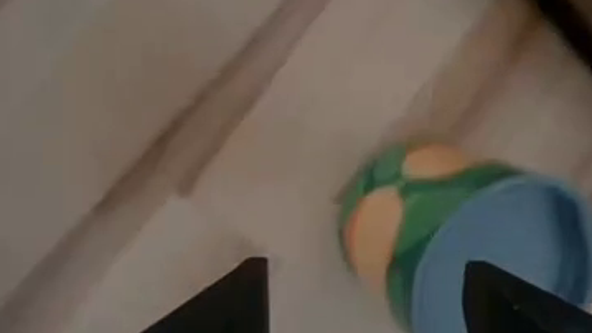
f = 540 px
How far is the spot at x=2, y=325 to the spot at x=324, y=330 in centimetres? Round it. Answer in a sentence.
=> Taking depth into account, the spot at x=2, y=325 and the spot at x=324, y=330 are 11 centimetres apart.
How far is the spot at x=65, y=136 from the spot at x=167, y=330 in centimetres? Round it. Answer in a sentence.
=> The spot at x=65, y=136 and the spot at x=167, y=330 sit about 11 centimetres from each other.
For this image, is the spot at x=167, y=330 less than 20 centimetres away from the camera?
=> yes
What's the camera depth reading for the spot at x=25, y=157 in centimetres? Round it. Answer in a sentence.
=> Looking through the camera, the spot at x=25, y=157 is about 16 centimetres away.
